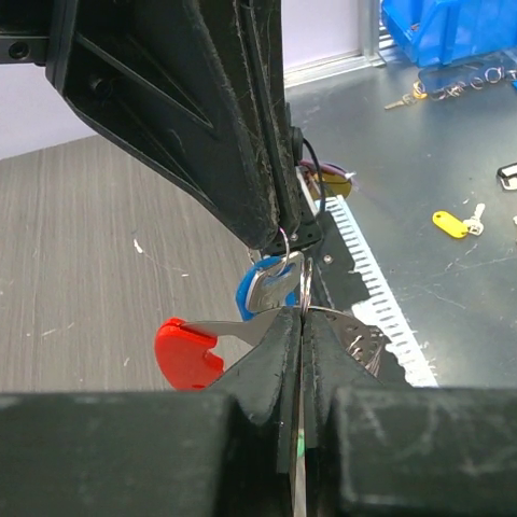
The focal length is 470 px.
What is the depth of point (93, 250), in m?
0.618
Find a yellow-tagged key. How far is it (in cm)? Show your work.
Pixel: (448, 223)
Edge pixels: (434, 213), (465, 234)
Size in the image = √((465 - 434)² + (234 - 213)²) = 37 px
Physical size ≈ 4.7 cm
Depth = focal length · physical size / size in the image = 470 · 4.7 / 37 = 59.7 cm
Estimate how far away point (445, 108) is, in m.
0.725
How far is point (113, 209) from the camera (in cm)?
66.4
